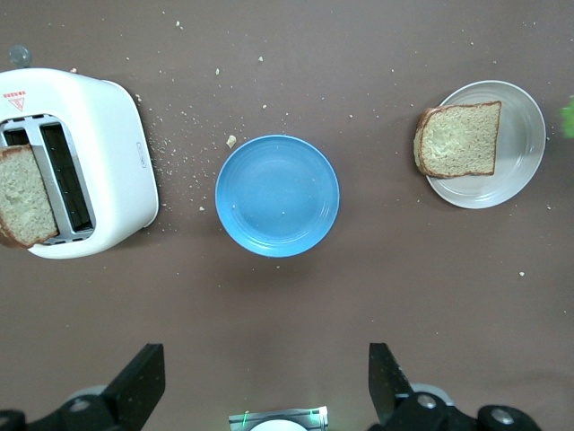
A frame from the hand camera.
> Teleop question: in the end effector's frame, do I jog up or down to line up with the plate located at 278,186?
In the gripper's own frame, the vertical direction toward the plate located at 278,186 is up.
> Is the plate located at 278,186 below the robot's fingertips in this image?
No.
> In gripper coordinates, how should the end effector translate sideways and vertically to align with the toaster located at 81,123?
Go 8.9 inches to the left and 5.9 inches up.
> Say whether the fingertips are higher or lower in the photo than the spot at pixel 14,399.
In the photo, the fingertips appear higher than the spot at pixel 14,399.
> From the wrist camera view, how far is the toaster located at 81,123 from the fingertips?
About 14.3 inches straight-line.
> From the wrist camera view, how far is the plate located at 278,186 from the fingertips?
About 16.6 inches straight-line.
